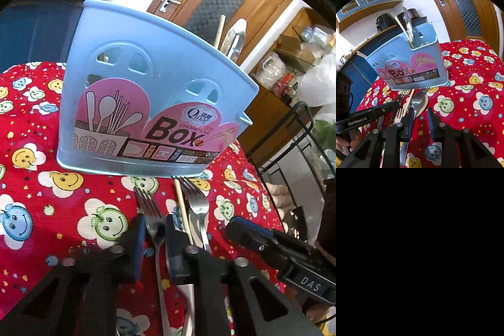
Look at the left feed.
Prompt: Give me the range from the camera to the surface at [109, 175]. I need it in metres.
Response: The camera is 0.144m from the surface at [109, 175].

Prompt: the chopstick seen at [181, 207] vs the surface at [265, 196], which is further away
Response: The surface at [265, 196] sits farther back.

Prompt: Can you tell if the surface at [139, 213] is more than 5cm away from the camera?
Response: yes

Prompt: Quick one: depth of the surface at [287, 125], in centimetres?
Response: About 37.5cm from the camera.

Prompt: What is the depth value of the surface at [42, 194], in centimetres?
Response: Close to 9.1cm.

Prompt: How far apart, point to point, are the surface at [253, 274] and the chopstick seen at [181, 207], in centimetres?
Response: Just about 10.2cm.

